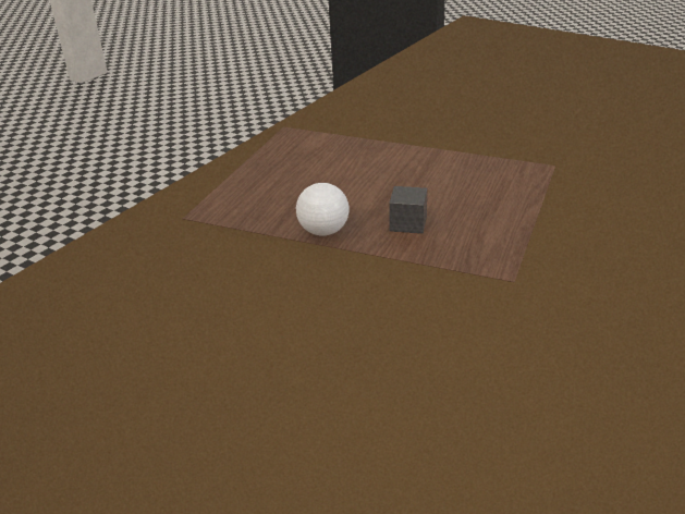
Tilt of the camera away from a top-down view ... 55°
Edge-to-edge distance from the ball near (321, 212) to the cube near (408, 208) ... 4.3 cm
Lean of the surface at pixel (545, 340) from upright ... 90°
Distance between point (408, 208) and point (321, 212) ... 9.4 cm
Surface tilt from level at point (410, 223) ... 90°
